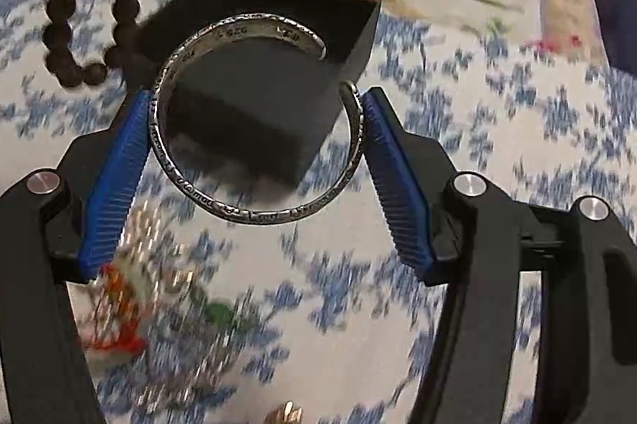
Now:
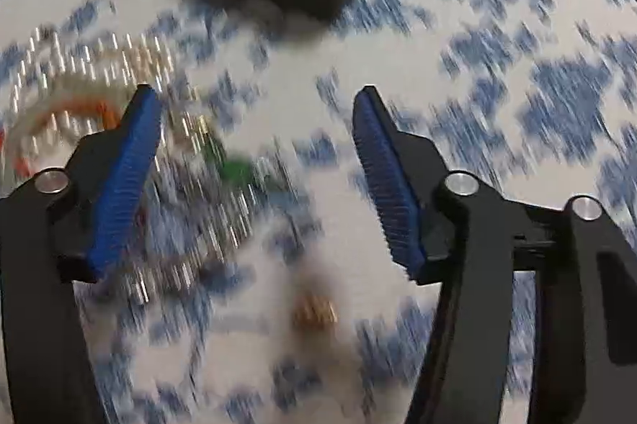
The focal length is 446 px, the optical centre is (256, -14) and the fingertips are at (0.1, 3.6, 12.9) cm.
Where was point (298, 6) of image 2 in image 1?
[266, 172]
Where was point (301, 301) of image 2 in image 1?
[273, 407]
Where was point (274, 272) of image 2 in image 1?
[251, 387]
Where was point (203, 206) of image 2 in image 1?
[192, 341]
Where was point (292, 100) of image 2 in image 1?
[261, 254]
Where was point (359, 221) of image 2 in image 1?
[318, 347]
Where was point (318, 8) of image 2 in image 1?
[282, 175]
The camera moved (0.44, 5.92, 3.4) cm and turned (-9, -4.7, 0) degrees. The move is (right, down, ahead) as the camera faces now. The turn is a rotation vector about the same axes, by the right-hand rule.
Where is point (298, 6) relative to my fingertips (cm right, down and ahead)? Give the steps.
Match in image 1: (266, 172)
Lens distortion: too large to triangulate
Depth by eye ≈ 22.5 cm
Right of the camera = (x − centre x) × depth / focal length = (298 − 256) × 22.5 / 446 = 2.1 cm
Down from the camera = (y − centre y) × depth / focal length = (6 − (-14)) × 22.5 / 446 = 1.0 cm
From the fingertips = (right, down, depth) − fingertips = (2.1, 1.0, 22.5) − (0.1, 3.6, 12.9) = (2.0, -2.6, 9.6) cm
Would the fingertips close on that exact spot? no
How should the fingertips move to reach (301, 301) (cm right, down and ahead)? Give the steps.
Match in image 1: (273, 407)
Lens distortion: too large to triangulate
Depth by eye ≈ 12.7 cm
Right of the camera ≈ 1.6 cm
Down from the camera ≈ 11.1 cm
From the fingertips = (right, down, depth) − fingertips = (1.6, 11.1, 12.7) − (0.1, 3.6, 12.9) = (1.5, 7.5, -0.2) cm
Would the fingertips close on that exact spot? no
